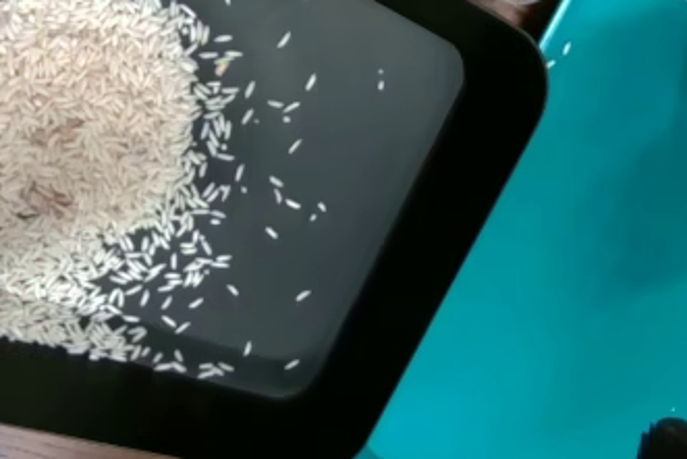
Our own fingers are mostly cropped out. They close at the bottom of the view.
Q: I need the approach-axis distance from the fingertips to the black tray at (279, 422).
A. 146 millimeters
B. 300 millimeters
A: A. 146 millimeters
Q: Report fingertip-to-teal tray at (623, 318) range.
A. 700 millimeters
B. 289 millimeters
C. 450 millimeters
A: B. 289 millimeters
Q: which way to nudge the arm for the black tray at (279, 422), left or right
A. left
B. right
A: A. left
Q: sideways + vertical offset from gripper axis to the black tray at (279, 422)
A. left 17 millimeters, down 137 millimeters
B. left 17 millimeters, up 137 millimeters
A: A. left 17 millimeters, down 137 millimeters
